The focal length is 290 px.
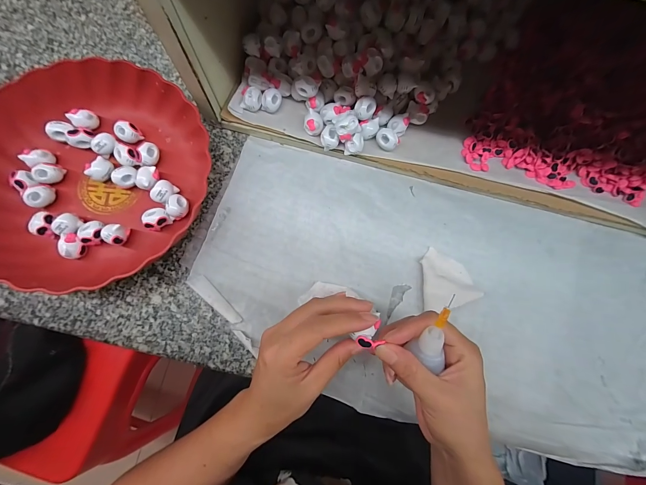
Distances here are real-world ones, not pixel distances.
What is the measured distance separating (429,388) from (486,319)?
0.484 feet

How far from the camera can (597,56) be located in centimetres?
31.5

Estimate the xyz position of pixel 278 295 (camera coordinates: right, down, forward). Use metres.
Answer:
(-0.048, 0.057, 0.305)

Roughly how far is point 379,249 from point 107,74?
35.9cm

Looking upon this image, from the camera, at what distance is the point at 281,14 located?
32.5 cm

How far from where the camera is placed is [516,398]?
291 millimetres

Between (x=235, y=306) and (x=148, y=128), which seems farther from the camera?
(x=148, y=128)

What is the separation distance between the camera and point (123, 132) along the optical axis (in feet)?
1.050

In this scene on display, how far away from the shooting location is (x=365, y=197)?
1.086 feet

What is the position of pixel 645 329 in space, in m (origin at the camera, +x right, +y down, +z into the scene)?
(0.353, 0.095, 0.313)

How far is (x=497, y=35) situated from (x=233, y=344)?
18.88 inches

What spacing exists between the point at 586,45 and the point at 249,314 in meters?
0.478

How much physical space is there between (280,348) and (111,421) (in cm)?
55.6

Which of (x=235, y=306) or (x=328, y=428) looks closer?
(x=235, y=306)

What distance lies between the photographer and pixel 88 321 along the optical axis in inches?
11.63

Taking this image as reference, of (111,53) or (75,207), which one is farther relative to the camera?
(111,53)

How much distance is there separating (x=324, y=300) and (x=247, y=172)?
19.0cm

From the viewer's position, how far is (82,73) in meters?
0.312

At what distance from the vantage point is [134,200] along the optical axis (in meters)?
0.321

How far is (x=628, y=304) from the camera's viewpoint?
318 mm

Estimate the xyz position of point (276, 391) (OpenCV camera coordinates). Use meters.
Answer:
(-0.032, 0.103, 0.197)
